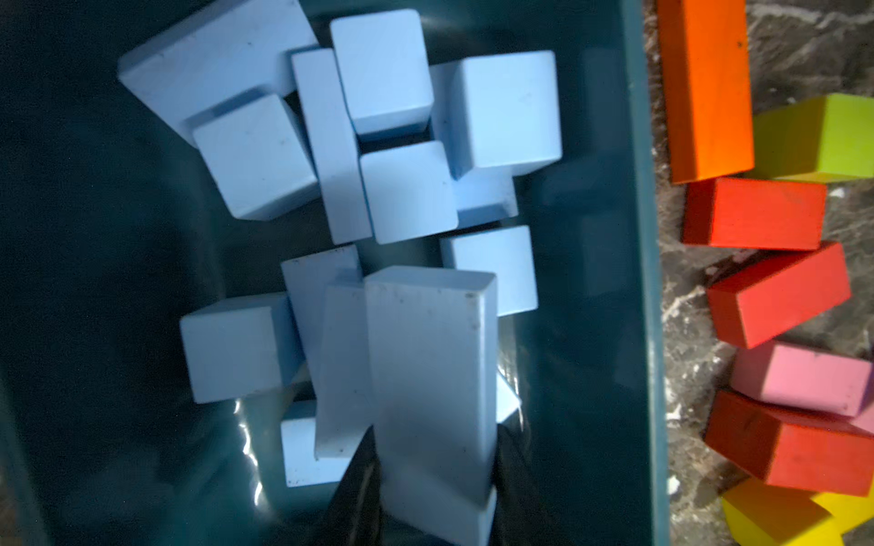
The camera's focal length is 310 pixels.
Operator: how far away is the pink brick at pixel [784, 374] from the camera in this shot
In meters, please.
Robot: 0.152
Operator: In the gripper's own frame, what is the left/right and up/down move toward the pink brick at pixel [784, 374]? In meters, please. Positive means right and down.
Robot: +0.177, +0.026
